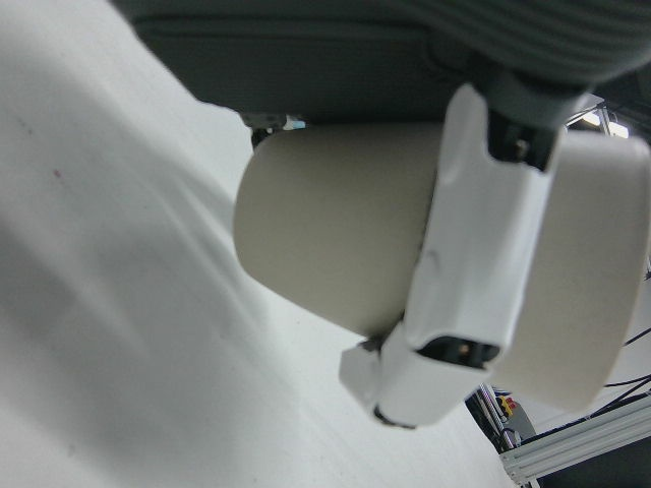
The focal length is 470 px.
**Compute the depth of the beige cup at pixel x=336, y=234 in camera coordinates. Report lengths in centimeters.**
~11.3 cm

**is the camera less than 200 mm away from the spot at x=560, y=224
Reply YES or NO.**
YES

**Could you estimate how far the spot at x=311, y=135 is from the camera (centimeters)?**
~12.5 cm

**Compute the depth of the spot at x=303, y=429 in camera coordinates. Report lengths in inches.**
~8.5 in

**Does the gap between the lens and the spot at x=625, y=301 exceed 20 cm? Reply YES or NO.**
NO

